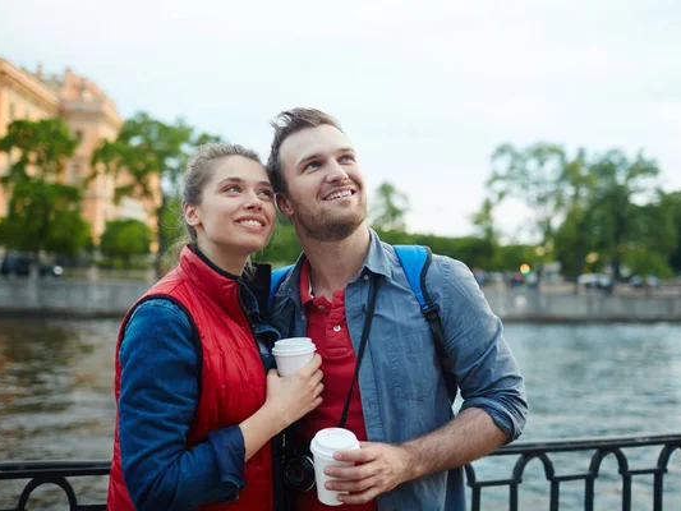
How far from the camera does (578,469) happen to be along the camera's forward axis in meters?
8.05

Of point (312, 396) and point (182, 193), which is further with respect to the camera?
point (182, 193)

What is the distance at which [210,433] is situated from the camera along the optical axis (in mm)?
1955

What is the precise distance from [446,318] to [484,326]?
147mm

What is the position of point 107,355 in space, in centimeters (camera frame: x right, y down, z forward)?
(-673, 290, 1717)

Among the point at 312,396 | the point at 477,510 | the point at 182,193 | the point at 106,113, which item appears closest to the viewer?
the point at 312,396

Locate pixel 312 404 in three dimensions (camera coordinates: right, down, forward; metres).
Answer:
(-0.10, 0.54, 2.14)

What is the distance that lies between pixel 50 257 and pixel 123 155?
13057 millimetres

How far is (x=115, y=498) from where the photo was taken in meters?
2.05

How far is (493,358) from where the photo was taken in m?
2.17

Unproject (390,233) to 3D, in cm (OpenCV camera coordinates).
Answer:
(401, -180, 4710)

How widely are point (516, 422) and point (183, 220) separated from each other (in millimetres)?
1783

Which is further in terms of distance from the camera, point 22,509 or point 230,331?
point 22,509

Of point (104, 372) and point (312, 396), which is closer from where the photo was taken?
point (312, 396)

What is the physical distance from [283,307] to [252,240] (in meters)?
0.36

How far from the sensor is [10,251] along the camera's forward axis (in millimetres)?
40662

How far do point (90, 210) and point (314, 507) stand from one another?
6846 centimetres

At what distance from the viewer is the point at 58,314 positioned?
27350 millimetres

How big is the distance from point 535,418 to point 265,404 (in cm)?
1013

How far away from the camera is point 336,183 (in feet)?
7.94

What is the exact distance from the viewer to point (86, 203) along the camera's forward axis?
64.3m

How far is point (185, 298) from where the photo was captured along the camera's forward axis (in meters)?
2.07

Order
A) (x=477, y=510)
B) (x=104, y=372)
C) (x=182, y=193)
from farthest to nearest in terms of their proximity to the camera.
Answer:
(x=104, y=372) → (x=477, y=510) → (x=182, y=193)
